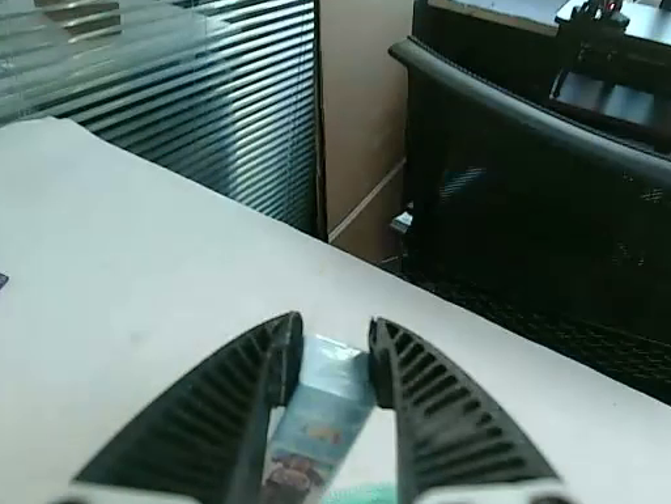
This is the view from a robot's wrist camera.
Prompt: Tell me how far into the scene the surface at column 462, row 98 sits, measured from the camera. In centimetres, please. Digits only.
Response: 54.0

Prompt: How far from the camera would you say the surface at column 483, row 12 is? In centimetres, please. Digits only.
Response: 142.2

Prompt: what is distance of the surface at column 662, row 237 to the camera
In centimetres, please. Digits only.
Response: 52.8

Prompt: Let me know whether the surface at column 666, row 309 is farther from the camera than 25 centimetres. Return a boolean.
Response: true

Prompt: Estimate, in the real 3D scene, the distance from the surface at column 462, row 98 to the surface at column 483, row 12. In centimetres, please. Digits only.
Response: 101.7

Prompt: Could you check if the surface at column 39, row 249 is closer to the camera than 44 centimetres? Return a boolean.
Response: false

